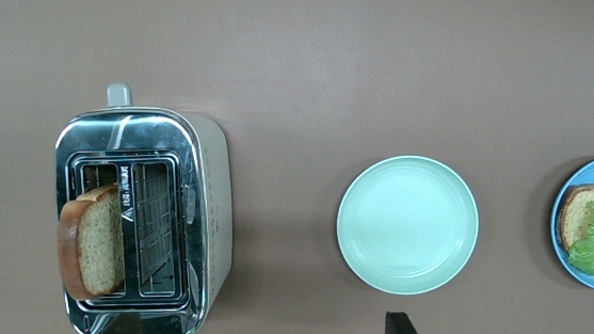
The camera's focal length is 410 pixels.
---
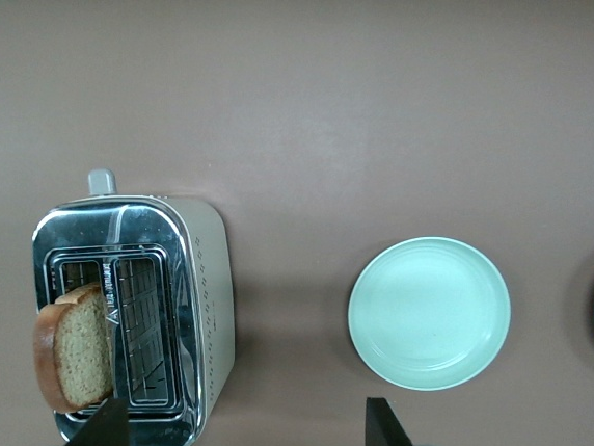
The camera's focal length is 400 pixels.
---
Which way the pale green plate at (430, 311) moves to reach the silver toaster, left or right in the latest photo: left.
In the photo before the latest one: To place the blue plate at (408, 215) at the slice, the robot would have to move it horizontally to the left in the image.
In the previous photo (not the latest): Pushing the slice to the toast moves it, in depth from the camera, farther
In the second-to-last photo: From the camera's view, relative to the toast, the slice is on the left.
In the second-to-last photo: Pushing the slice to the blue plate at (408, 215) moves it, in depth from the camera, farther
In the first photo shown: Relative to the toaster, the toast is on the right in the image.
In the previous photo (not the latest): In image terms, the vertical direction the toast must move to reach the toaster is up.
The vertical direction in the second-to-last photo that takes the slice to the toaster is up.
